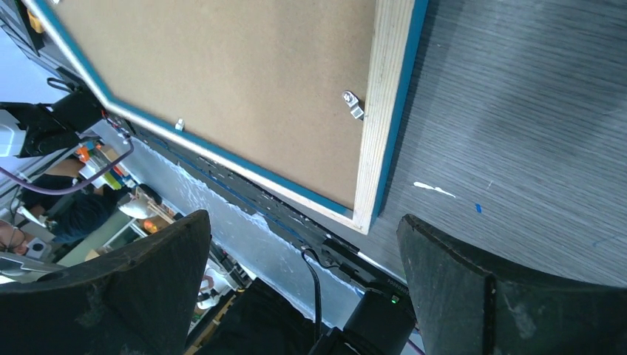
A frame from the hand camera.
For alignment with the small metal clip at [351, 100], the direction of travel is right.
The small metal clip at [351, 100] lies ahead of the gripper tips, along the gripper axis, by 2.6 in.
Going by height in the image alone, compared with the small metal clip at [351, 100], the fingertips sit lower.
